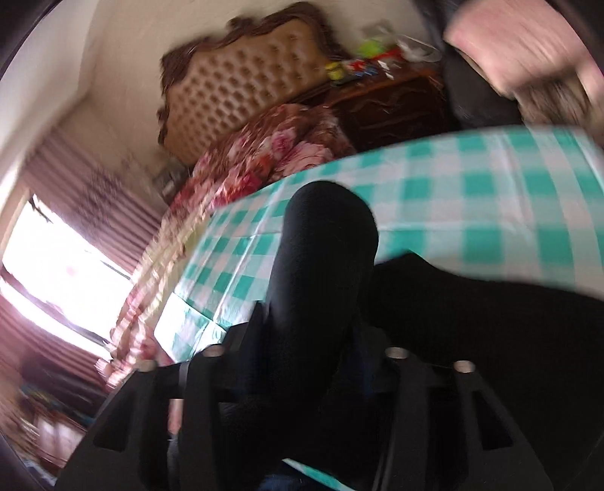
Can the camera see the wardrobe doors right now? no
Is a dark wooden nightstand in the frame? yes
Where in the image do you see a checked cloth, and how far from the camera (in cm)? 472,181, 27.3 centimetres
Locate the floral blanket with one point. 264,158
